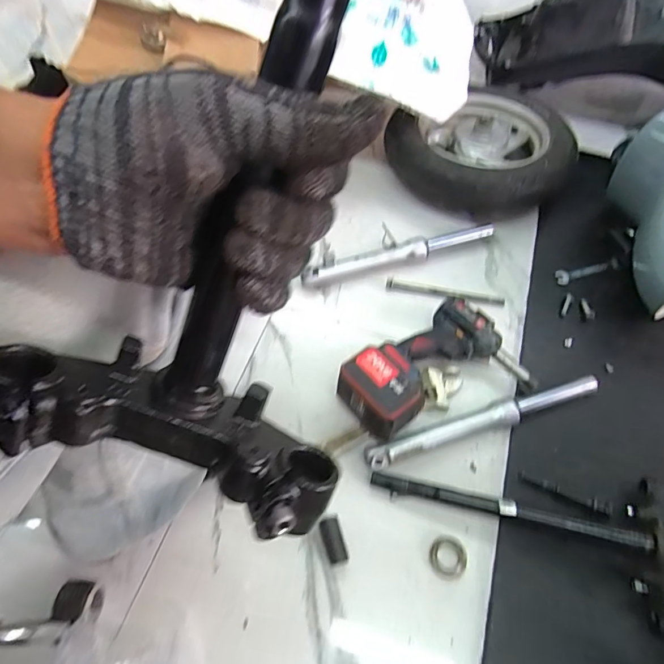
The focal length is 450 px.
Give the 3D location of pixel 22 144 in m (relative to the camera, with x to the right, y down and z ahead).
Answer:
(-0.121, -0.073, 0.178)

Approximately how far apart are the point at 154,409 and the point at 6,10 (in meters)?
1.870

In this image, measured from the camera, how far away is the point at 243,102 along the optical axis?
0.547 feet

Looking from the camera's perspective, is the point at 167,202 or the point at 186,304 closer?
the point at 167,202

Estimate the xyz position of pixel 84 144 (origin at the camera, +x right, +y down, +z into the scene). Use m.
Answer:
(-0.092, -0.070, 0.169)

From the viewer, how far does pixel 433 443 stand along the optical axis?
65.7 centimetres

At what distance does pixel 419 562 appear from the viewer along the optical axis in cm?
60.4

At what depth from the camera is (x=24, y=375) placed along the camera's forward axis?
0.224 metres

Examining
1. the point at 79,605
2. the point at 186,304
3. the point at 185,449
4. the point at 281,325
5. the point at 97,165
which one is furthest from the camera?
the point at 281,325

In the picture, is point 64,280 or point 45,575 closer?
point 64,280

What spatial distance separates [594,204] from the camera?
0.880m

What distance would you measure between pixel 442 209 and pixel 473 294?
0.721 feet

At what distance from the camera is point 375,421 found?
2.188ft

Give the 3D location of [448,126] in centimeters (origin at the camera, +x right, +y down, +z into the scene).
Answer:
(25.3, -44.6, 98.1)

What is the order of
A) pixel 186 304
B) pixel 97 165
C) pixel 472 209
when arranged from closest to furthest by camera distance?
pixel 97 165 < pixel 186 304 < pixel 472 209

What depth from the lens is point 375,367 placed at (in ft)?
2.136

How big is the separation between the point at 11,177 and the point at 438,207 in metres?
0.841

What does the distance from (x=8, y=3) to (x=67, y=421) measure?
186.3 cm

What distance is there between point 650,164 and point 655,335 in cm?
28.5

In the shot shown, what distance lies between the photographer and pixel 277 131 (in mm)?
169

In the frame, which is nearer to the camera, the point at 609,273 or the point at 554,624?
the point at 554,624

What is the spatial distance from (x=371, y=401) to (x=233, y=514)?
0.252m

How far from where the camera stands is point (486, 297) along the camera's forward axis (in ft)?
2.673
